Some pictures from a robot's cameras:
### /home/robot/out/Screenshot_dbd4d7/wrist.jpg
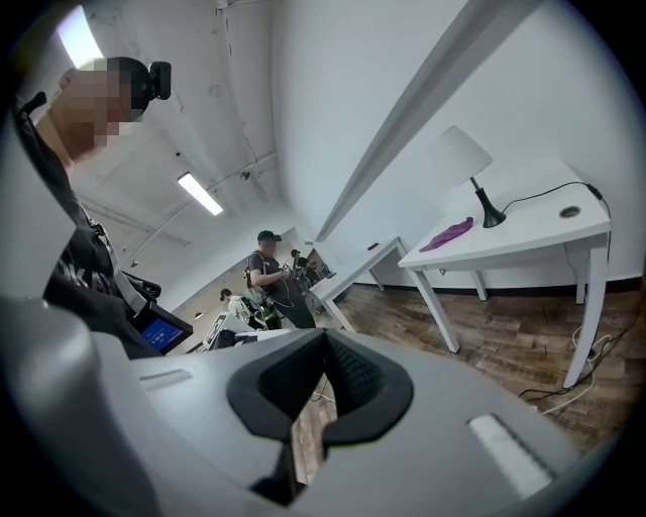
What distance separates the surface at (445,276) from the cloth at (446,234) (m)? 0.86 m
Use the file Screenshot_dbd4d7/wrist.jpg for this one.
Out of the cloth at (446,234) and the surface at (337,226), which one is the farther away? the surface at (337,226)
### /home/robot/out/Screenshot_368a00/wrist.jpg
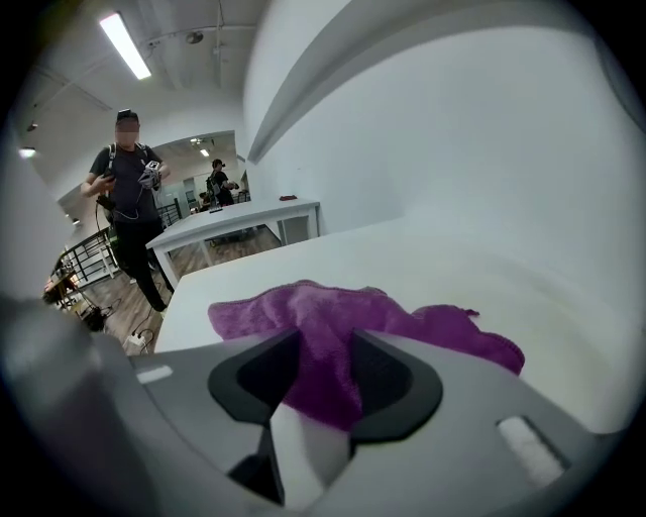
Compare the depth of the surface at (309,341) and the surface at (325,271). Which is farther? the surface at (325,271)
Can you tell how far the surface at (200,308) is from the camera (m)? 0.15 m
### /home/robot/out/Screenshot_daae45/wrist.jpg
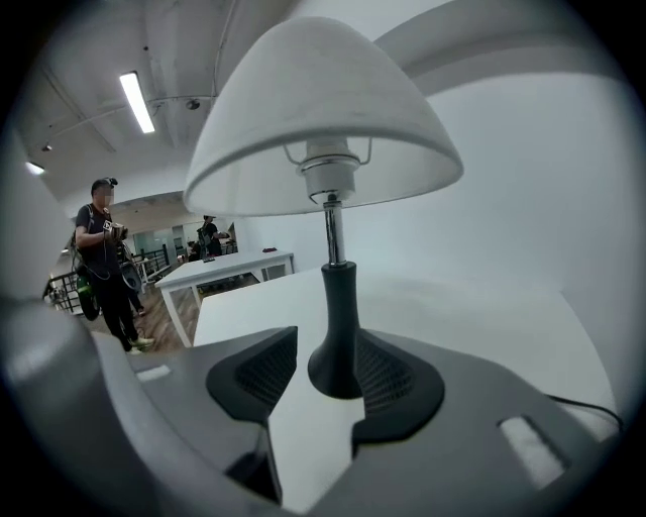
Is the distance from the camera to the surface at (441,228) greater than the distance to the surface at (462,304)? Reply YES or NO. YES
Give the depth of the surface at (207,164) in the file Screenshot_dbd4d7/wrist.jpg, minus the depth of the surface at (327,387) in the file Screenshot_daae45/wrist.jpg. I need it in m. 1.69 m
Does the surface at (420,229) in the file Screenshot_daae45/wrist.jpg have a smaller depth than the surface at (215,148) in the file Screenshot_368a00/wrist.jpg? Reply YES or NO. YES
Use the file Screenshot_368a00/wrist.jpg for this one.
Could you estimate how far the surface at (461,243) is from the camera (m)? 0.27 m
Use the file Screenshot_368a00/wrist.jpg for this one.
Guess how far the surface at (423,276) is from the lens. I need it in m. 0.18 m
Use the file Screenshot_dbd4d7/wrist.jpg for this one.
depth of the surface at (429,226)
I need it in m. 1.07 m
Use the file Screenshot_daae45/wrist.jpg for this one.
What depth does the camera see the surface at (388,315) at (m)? 0.26 m
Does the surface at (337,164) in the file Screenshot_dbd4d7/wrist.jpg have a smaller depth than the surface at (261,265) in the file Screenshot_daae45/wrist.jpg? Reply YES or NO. NO
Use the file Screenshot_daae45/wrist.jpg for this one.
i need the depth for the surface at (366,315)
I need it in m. 0.27 m
